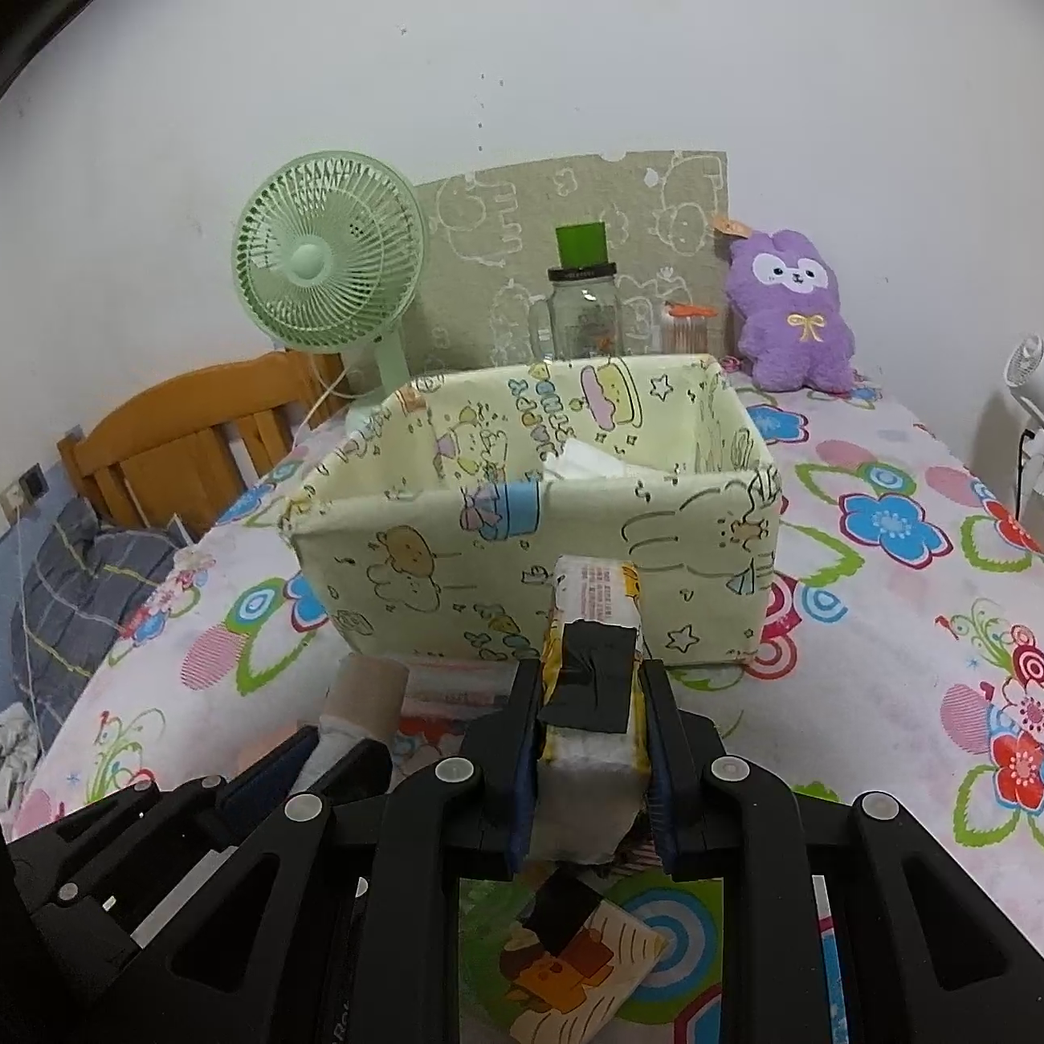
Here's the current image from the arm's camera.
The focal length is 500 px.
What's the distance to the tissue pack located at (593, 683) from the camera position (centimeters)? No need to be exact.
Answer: 10 centimeters
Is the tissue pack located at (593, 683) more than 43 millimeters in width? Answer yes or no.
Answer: no
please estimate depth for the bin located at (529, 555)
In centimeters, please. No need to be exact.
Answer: 18 centimeters
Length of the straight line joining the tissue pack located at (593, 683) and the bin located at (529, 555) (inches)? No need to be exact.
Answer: 3 inches
